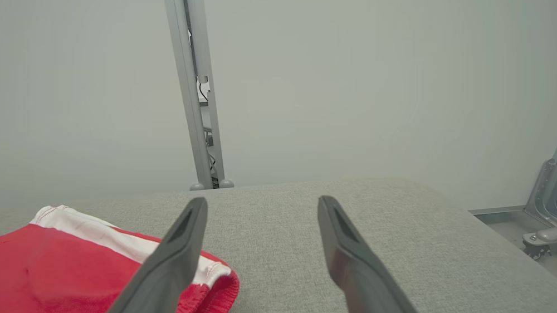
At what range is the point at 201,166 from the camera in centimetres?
70.4

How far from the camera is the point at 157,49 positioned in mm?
590

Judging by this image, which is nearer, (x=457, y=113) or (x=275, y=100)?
(x=275, y=100)

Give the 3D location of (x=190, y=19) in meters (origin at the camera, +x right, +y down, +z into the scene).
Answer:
(-0.188, -0.288, 0.590)

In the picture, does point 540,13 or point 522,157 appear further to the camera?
point 522,157

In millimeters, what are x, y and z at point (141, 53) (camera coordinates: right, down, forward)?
(-295, -222, 586)

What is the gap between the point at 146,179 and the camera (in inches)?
26.88

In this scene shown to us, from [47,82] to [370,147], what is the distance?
781mm

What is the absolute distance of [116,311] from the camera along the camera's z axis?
0.179ft

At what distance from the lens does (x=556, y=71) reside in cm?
74.0

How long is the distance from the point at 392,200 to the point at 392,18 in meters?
0.454

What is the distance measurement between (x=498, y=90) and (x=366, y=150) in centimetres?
36.1

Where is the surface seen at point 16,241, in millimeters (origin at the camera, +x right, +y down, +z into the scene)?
(-280, 90, 259)

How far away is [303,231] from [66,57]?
619 mm

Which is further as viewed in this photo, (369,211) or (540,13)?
(540,13)

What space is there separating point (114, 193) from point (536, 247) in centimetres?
113.3

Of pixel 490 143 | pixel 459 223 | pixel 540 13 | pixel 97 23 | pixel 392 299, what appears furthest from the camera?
pixel 490 143

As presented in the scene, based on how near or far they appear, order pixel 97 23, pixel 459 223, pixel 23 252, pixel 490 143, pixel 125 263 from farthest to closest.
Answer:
pixel 490 143 → pixel 97 23 → pixel 459 223 → pixel 23 252 → pixel 125 263

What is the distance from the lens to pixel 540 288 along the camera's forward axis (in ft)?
0.783

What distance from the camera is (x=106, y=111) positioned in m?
0.612

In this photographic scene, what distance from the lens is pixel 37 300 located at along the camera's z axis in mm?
185

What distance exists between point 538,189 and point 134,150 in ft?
3.868

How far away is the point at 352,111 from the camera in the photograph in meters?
0.705
